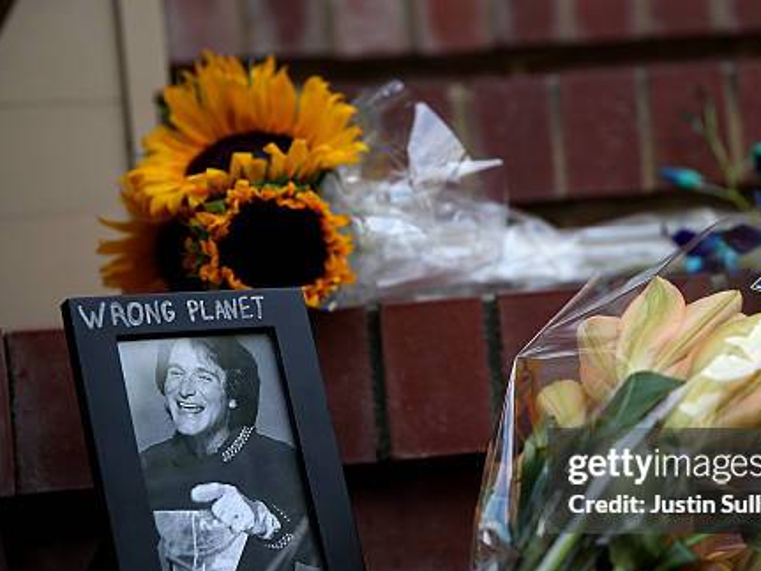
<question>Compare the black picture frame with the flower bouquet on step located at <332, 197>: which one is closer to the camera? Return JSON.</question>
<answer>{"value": "black picture frame"}</answer>
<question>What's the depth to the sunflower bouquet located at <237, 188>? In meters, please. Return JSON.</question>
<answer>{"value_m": 1.21}</answer>
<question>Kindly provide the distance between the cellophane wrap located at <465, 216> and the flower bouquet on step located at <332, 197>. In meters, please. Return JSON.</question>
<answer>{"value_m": 0.11}</answer>
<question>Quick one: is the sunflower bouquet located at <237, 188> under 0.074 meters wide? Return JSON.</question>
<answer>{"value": false}</answer>
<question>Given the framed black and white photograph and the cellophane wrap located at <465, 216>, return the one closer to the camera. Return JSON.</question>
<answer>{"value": "framed black and white photograph"}</answer>
